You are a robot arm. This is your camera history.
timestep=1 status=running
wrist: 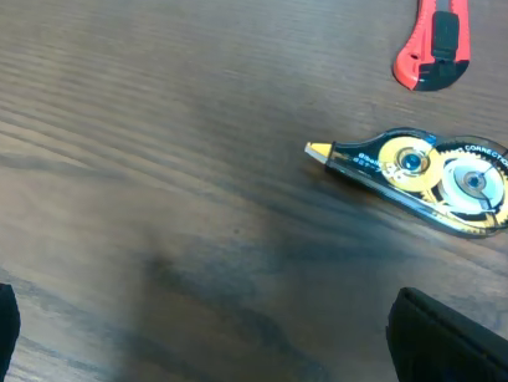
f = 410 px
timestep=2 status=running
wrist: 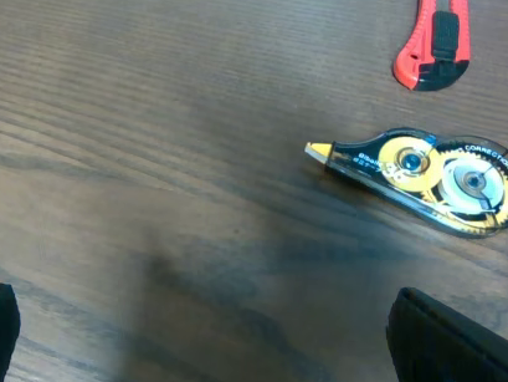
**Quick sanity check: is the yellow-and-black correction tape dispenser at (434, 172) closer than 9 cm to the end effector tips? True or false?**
false

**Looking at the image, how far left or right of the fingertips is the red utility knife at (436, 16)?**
15.1 cm right

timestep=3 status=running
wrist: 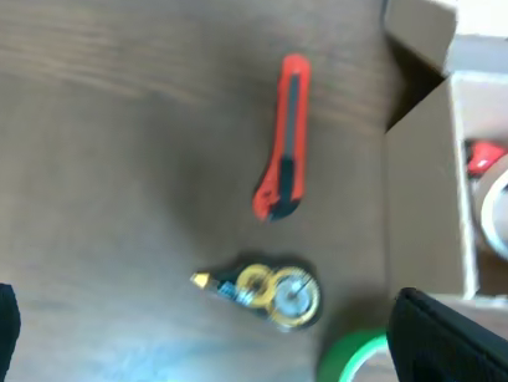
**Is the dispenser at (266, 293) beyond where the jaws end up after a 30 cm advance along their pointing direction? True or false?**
false

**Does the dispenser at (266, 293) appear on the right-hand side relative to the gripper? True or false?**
true

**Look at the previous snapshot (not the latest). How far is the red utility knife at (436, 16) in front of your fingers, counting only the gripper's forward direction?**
20.0 cm

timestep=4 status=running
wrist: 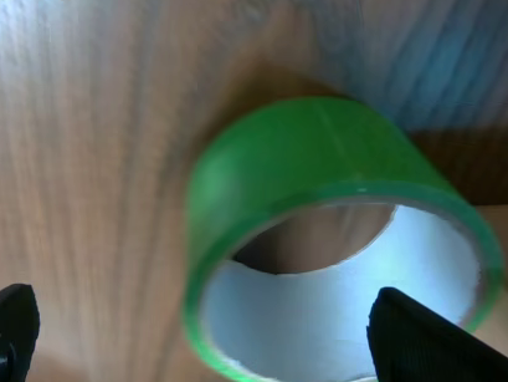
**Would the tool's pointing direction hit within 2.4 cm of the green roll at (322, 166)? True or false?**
false

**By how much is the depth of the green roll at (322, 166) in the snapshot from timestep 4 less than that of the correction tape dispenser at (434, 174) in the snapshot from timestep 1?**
9.3 cm

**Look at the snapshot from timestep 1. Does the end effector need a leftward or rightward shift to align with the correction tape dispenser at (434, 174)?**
right

